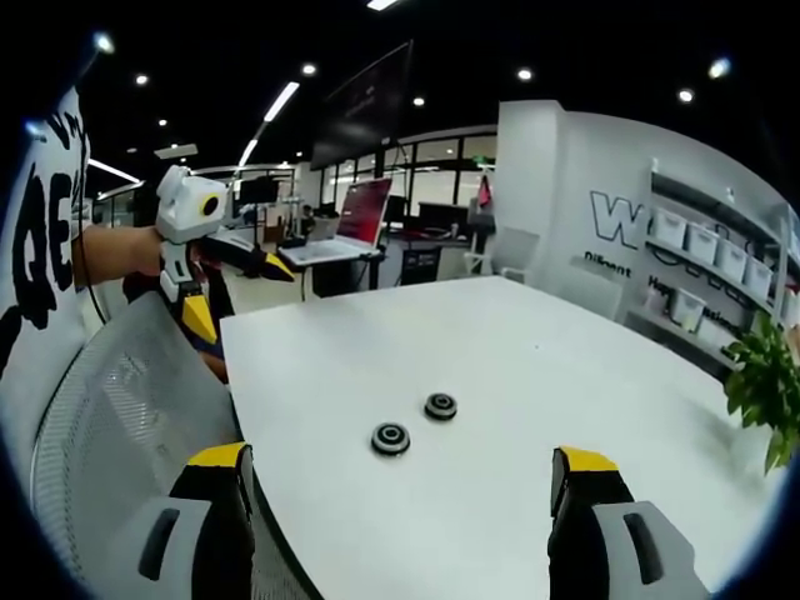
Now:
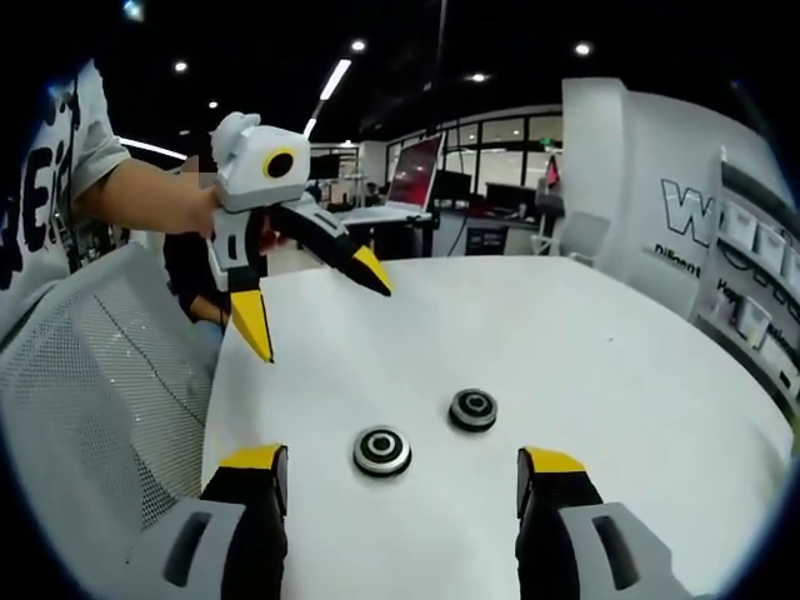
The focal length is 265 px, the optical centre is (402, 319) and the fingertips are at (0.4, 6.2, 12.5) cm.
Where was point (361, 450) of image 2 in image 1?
[378, 437]
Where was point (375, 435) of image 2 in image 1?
[386, 428]
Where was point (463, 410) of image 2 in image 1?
[434, 406]
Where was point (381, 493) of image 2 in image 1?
[395, 464]
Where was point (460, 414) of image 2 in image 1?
[433, 409]
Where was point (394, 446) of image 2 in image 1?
[399, 434]
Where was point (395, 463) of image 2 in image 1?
[402, 445]
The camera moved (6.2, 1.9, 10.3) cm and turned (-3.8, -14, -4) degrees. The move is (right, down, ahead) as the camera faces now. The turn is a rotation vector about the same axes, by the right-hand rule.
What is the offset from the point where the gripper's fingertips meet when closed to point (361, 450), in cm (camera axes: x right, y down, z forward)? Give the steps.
Match in image 1: (378, 437)
Lens distortion: small
Corrected for the turn = (378, 437) rotated by (3.8, 14, 4) degrees = (435, 417)
Shift in x = 435 - 361 = 74 px
Pixels from centre = 435 - 402 = 33 px
Depth = (focal length · move right - pixels from centre · move ahead) / shift = (265 · 6.2 - 33 · 10.3) / 74 = (1643 - 339.9) / 74 = 1303.1 / 74 = 17.6 cm
Right of the camera ≈ -3.0 cm
Down from the camera ≈ 9.6 cm
Offset = (right, down, depth) - fingertips = (-3.0, 9.6, 17.6) - (0.4, 6.2, 12.5) = (-3.4, 3.4, 5.1) cm
Between the fingers? no
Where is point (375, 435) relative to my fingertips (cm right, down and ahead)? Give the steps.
Match in image 1: (386, 428)
Lens distortion: small
Corrected for the turn = (386, 428) rotated by (3.8, 14, 4) degrees = (444, 410)
Shift in x = 444 - 375 = 69 px
Pixels from centre = 444 - 402 = 42 px
Depth = (focal length · move right - pixels from centre · move ahead) / shift = (265 · 6.2 - 42 · 10.3) / 69 = (1643 - 432.6) / 69 = 1210.4 / 69 = 17.5 cm
Right of the camera ≈ -1.9 cm
Down from the camera ≈ 8.3 cm
Offset = (right, down, depth) - fingertips = (-1.9, 8.3, 17.5) - (0.4, 6.2, 12.5) = (-2.3, 2.1, 5.0) cm
Between the fingers? no
